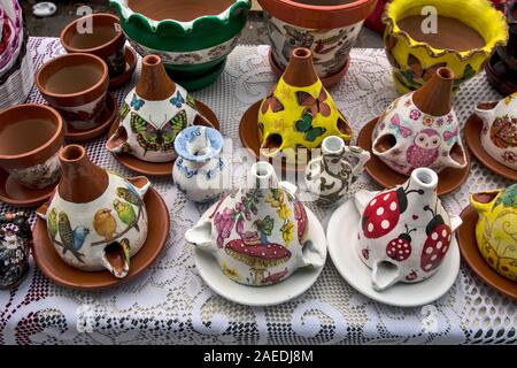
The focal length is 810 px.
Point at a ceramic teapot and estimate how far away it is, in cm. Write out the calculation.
Location: (257, 231)
Opposite edges: (200, 220), (323, 254)
Span in pixels = √((323 - 200)² + (254 - 220)²) = 128 px
Physical span ≈ 14.9 cm
Distance from the camera = focal length · physical span / span in pixels = 810 · 14.9 / 128 = 94.3 cm
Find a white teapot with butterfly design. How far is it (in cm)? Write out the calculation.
Location: (154, 115)
Opposite edges: (138, 158), (168, 76)
Span in pixels = √((168 - 138)² + (158 - 76)²) = 87 px
Physical span ≈ 11.5 cm
Distance from the camera = focal length · physical span / span in pixels = 810 · 11.5 / 87 = 107.1 cm
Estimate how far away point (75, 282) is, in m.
0.965
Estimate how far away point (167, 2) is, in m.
1.246
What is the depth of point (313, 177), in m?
1.038
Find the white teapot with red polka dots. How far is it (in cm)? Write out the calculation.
Location: (404, 230)
Opposite edges: (382, 290), (426, 168)
Span in pixels = √((426 - 382)² + (290 - 168)²) = 130 px
Physical span ≈ 15.3 cm
Distance from the camera = focal length · physical span / span in pixels = 810 · 15.3 / 130 = 95.3 cm
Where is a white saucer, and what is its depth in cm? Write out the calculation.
Location: (363, 273)
Opposite edges: (326, 237), (444, 293)
Span in pixels = √((444 - 326)² + (293 - 237)²) = 131 px
Physical span ≈ 15.9 cm
Distance from the camera = focal length · physical span / span in pixels = 810 · 15.9 / 131 = 98.3 cm
